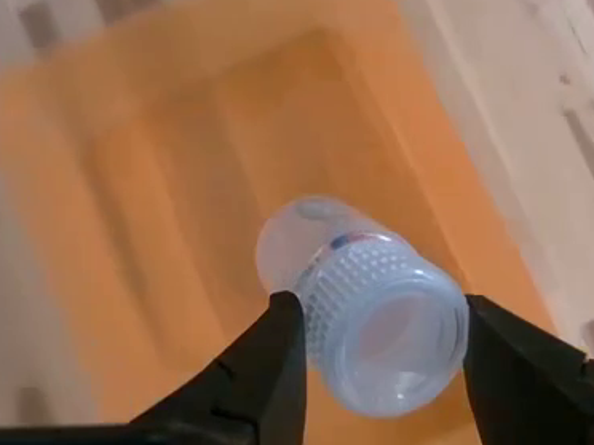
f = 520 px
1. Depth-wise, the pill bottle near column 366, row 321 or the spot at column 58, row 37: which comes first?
The pill bottle near column 366, row 321.
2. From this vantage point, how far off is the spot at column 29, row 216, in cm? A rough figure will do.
30 cm.
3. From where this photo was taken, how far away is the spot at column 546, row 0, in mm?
290 mm.
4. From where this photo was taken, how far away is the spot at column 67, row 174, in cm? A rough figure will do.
30 cm.
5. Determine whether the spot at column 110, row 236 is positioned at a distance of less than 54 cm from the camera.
Yes.
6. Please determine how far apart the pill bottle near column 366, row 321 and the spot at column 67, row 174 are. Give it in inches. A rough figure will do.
10 in.
